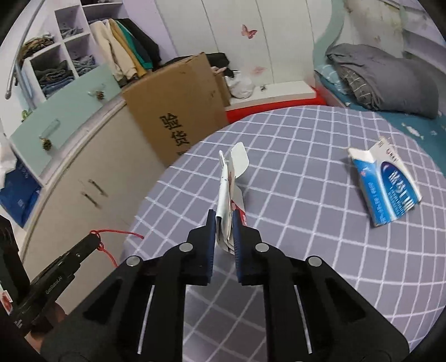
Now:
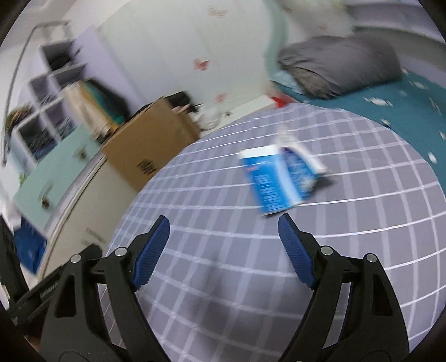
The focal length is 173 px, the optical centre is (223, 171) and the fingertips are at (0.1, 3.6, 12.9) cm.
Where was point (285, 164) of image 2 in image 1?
[382, 176]
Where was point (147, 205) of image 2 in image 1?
[203, 174]
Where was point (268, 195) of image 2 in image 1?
[378, 206]
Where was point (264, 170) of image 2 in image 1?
[370, 177]
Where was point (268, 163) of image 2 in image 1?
[370, 171]
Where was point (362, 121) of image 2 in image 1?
[428, 159]
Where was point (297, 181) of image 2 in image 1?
[394, 199]
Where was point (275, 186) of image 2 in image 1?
[379, 197]
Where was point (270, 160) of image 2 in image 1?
[371, 168]
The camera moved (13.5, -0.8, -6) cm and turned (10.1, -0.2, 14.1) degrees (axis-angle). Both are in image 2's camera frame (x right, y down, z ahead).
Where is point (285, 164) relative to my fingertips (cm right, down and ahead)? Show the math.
In image 1: (382, 176)
Lens distortion: too large to triangulate
Depth ~ 20.4 cm
Right of the camera ~ 7.6 cm
Down from the camera ~ -1.0 cm
From the fingertips = (right, down, depth) - fingertips = (7.6, -1.0, 20.4) - (0.1, 3.6, 12.9) = (7.5, -4.6, 7.5) cm
Is that point where the fingertips would close? no
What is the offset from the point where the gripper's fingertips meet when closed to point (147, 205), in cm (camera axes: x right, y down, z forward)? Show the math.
In image 1: (203, 174)
Lens distortion: too large to triangulate
Depth ~ 32.7 cm
Right of the camera ~ -15.8 cm
Down from the camera ~ 6.9 cm
From the fingertips = (right, down, depth) - fingertips = (-15.8, 6.9, 32.7) - (0.1, 3.6, 12.9) = (-15.9, 3.3, 19.8) cm
Is that point where the fingertips would close? no
